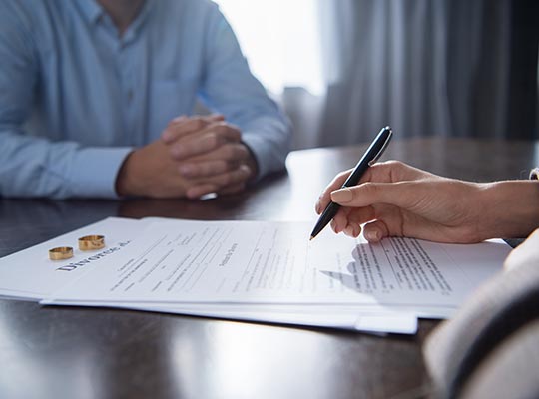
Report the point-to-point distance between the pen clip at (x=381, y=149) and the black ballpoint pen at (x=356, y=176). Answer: Roughly 32mm.
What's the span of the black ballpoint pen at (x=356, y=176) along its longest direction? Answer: Roughly 113mm.
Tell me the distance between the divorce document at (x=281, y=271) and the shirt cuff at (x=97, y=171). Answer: Roughly 384mm.
